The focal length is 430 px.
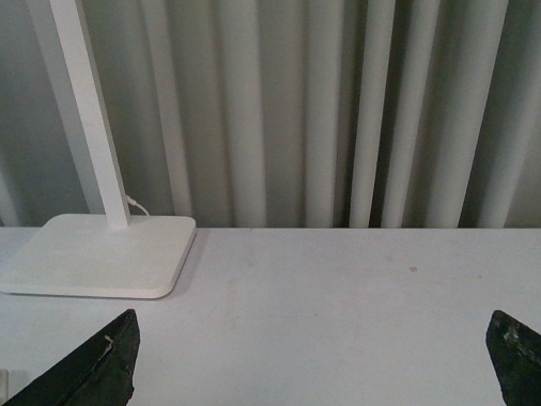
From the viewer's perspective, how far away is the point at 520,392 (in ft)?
0.280

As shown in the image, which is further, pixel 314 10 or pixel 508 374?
pixel 314 10

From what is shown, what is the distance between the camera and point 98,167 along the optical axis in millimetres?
496

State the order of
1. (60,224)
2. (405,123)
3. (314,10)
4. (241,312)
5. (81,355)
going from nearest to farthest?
(81,355), (241,312), (314,10), (405,123), (60,224)

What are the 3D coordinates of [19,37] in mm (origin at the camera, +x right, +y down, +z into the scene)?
(-312, -205, 535)

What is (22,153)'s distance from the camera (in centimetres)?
60.4

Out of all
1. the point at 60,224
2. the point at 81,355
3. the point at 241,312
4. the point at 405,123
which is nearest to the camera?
the point at 81,355

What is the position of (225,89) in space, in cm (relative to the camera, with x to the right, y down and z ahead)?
(-5.7, -14.2, 54.1)

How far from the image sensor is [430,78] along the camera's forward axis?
52.5cm

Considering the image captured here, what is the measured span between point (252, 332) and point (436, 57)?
1.267 feet

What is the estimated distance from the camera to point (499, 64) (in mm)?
518

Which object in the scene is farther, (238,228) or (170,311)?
(238,228)

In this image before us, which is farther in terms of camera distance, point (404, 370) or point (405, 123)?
point (405, 123)

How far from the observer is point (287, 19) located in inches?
19.82

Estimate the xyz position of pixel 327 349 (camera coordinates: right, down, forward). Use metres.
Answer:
(0.052, 0.135, 0.383)

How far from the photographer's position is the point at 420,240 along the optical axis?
550 millimetres

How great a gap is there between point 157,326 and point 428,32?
0.426m

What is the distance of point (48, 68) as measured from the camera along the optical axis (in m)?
0.544

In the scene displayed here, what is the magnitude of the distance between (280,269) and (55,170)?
365 millimetres

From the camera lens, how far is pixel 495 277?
47.7cm

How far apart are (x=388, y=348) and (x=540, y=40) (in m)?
0.379

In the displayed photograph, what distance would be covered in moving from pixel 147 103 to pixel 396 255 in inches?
14.71

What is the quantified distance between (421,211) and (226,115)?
11.92 inches
